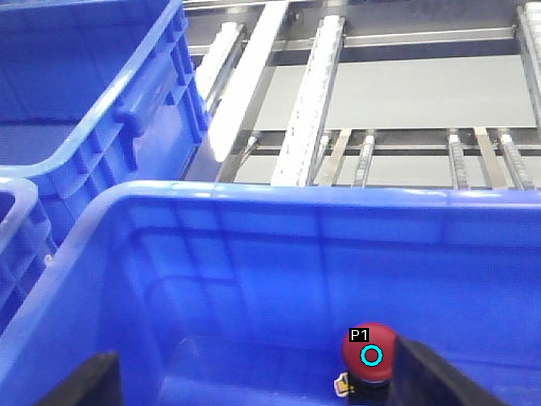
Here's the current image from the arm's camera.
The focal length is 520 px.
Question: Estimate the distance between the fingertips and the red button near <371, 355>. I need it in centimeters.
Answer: 20.7cm.

